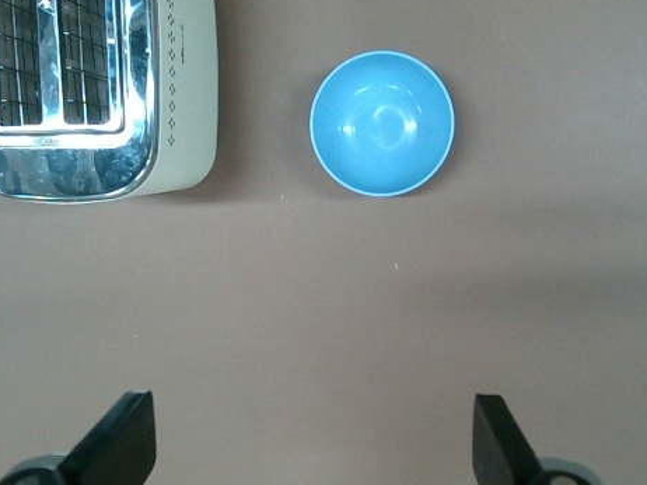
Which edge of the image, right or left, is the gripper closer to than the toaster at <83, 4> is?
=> right
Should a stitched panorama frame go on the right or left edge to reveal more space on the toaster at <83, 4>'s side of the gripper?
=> left
